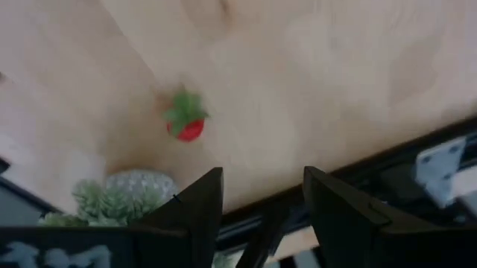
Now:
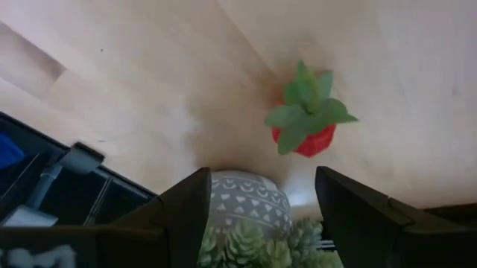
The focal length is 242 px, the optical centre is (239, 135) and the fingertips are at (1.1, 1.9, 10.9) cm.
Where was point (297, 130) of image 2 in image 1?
[180, 123]
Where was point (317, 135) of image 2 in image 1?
[191, 127]
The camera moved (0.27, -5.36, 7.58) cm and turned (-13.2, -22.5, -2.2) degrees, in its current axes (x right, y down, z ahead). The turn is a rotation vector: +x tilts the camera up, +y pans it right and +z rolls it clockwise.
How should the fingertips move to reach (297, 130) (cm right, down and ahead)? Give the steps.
In image 1: (180, 123)
Lens distortion: small
Corrected for the turn = (180, 123) rotated by (13.2, 22.5, 2.2) degrees = (278, 65)
Disparity in y = 65 - 130 = -65 px
Pixels from centre = 65 - 135 = -70 px
Depth = (focal length * move down - pixels from centre * move ahead) / disparity = (242 * (-5.36) - (-70) * 7.58) / (-65) = (-1297.12 - (-530.6)) / (-65) = -766.52 / (-65) = 11.8 cm
Right of the camera = (x - centre x) * depth / focal length = (297 - 239) * 11.8 / 242 = 2.8 cm
Down from the camera = (y - centre y) * depth / focal length = (130 - 135) * 11.8 / 242 = -0.2 cm
Offset = (right, down, depth) - fingertips = (2.8, -0.2, 11.8) - (1.1, 1.9, 10.9) = (1.7, -2.1, 0.9) cm
Would closing now pinch that exact spot? no
